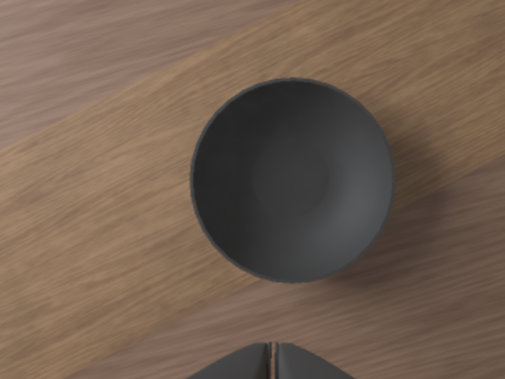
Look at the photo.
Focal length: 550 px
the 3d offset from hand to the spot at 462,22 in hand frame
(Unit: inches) 7.0 inches right / 5.8 inches up / 14.4 inches forward
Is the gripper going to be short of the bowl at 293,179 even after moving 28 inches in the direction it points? no
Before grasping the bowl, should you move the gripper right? yes
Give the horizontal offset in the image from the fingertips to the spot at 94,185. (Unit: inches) 6.7 inches left
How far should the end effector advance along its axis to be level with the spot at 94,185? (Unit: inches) 13.4 inches
